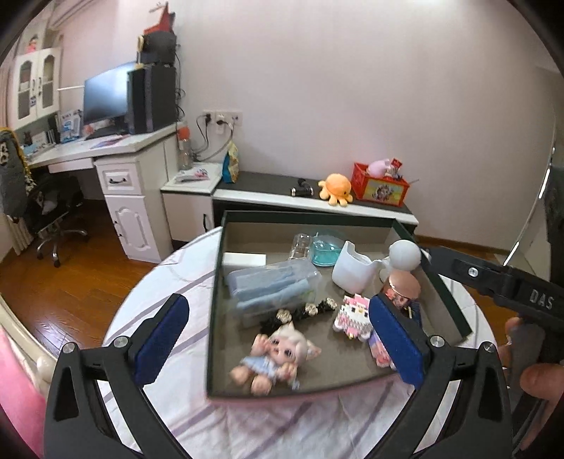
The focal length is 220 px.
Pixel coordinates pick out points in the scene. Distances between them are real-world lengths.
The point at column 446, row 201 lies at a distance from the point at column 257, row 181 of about 152cm.
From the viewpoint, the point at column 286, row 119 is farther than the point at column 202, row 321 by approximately 94cm.
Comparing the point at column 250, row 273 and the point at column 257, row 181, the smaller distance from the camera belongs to the point at column 250, row 273.
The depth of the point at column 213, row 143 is 124cm.
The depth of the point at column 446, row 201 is 138cm.
